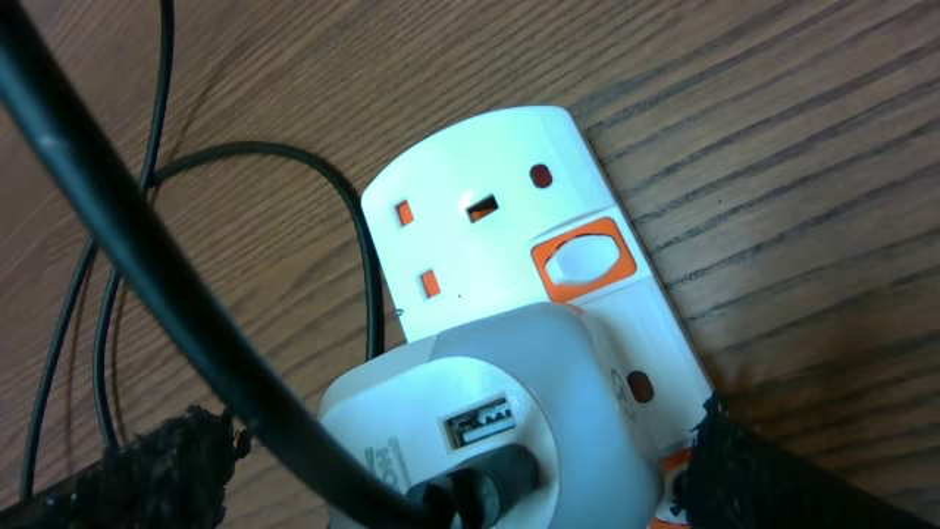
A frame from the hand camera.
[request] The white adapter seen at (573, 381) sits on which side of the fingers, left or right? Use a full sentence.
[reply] Relative to the gripper, the white adapter seen at (573, 381) is on the right.
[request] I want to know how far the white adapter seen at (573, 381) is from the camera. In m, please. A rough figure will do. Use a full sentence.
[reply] The scene depth at the white adapter seen at (573, 381) is 0.08 metres.
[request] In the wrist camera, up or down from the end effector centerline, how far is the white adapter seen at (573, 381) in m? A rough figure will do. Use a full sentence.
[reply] The vertical component of the white adapter seen at (573, 381)'s offset from the gripper axis, in the wrist image, is 0.02 metres up.
